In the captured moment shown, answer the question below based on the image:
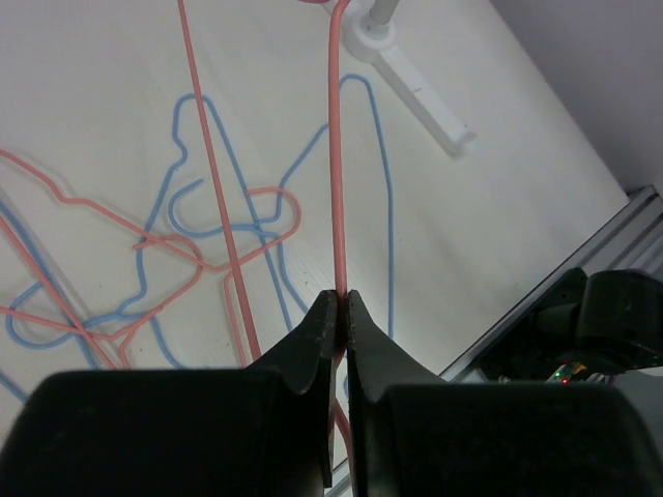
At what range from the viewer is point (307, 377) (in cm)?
7.3

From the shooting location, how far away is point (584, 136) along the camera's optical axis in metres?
0.584

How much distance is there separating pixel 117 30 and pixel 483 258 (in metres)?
0.466

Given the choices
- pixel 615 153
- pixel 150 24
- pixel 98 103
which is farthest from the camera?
pixel 615 153

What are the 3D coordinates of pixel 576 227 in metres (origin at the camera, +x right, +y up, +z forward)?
(0.316, 0.029, 0.529)

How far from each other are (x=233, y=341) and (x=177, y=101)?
0.814ft

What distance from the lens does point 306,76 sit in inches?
18.24

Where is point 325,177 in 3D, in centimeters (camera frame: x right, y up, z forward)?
(-1.2, 7.8, 43.9)

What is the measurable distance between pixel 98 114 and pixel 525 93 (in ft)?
1.739

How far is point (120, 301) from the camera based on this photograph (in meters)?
0.352

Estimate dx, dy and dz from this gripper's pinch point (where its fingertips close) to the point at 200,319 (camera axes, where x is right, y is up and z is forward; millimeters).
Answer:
(-125, -45, 219)

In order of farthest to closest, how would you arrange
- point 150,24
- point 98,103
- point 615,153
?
point 615,153 → point 150,24 → point 98,103

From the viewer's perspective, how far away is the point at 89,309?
0.344 metres

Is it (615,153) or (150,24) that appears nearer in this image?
(150,24)

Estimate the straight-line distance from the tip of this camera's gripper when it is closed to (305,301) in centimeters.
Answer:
25.5

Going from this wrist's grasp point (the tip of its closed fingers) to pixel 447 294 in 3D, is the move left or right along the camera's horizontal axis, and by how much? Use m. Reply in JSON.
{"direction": "right", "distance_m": 0.121}

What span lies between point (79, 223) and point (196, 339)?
0.147 meters

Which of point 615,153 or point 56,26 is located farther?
point 615,153

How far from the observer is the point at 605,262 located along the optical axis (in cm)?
52.7

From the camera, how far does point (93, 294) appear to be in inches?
13.68

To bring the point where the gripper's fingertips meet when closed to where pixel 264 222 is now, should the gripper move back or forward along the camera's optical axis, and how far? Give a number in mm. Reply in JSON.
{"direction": "forward", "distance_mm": 257}

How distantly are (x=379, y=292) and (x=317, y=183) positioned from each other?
0.437 feet

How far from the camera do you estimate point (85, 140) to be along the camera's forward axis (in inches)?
14.81

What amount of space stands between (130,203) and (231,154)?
10.8 centimetres

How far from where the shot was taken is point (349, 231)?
433 millimetres

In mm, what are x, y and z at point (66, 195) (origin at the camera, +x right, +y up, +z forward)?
(-243, 49, 360)

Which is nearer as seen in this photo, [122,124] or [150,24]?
[122,124]
